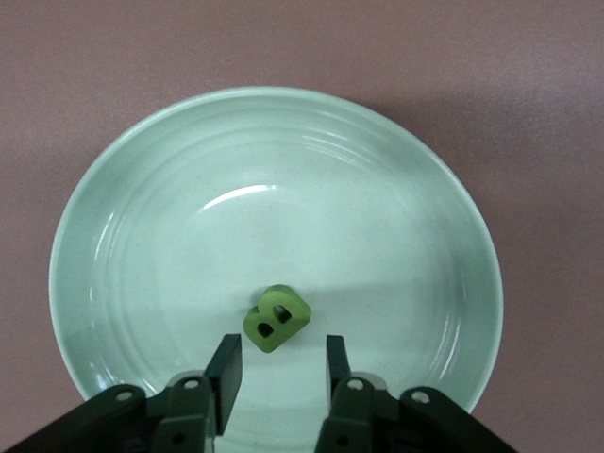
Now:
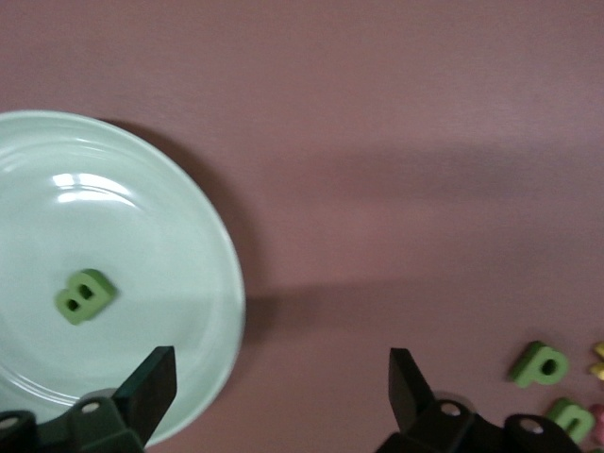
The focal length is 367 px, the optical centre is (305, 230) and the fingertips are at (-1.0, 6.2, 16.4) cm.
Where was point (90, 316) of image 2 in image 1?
[286, 341]
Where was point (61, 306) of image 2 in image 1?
[252, 332]
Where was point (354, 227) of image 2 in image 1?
out of view
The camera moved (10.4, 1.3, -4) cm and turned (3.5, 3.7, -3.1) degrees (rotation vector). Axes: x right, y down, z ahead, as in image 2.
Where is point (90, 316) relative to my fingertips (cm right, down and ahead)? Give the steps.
Match in image 1: (286, 341)
Lens distortion: small
Without the rotation = (286, 341) rotated by (-3.5, -3.7, 3.1) degrees = (255, 365)
Parallax in x = 255 - 90 = 165 px
Pixels from centre = 255 - 305 = -50 px
Depth = (focal length * move right - pixels from centre * move ahead) / parallax = (367 * 10.4 - (-50) * (-4)) / 165 = (3816.8 - 200) / 165 = 3616.8 / 165 = 21.9 cm
Right of the camera ≈ -13.0 cm
Down from the camera ≈ 5.2 cm
Offset = (right, down, depth) - fingertips = (-13.0, 5.2, 21.9) - (-1.0, 6.2, 16.4) = (-12.0, -1.0, 5.5) cm
If I closed now, would that point be between the fingertips? no
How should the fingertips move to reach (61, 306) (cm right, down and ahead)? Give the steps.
Match in image 1: (252, 332)
Lens distortion: small
Without the rotation = (252, 332) rotated by (-3.5, -3.7, 3.1) degrees = (220, 354)
Parallax in x = 220 - 61 = 159 px
Pixels from centre = 220 - 305 = -85 px
Depth = (focal length * move right - pixels from centre * move ahead) / parallax = (367 * 10.4 - (-85) * (-4)) / 159 = (3816.8 - 340) / 159 = 3476.8 / 159 = 21.9 cm
Right of the camera ≈ -14.7 cm
Down from the camera ≈ 4.6 cm
Offset = (right, down, depth) - fingertips = (-14.7, 4.6, 21.9) - (-1.0, 6.2, 16.4) = (-13.7, -1.6, 5.5) cm
If I closed now, would that point be between the fingertips? no
